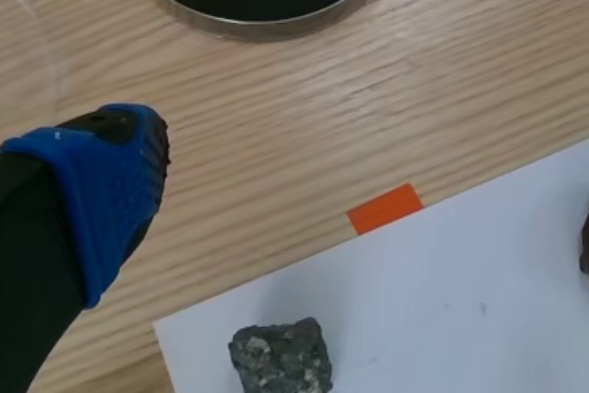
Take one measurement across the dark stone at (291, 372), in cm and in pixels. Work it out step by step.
Real size ≈ 2.1 cm
Opposite edges: (241, 386), (330, 362)
Size in the image = √((330 - 241)² + (386 - 362)²) = 92 px
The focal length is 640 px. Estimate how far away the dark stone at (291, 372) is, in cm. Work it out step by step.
Depth = focal length × real size / size in the image = 640 × 2.1 / 92 = 14.6 cm
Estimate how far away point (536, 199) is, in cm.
17.6
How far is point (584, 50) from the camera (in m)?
0.193
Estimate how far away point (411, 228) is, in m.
0.172
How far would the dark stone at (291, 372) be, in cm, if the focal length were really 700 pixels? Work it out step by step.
Depth = focal length × real size / size in the image = 700 × 2.1 / 92 = 16.0 cm
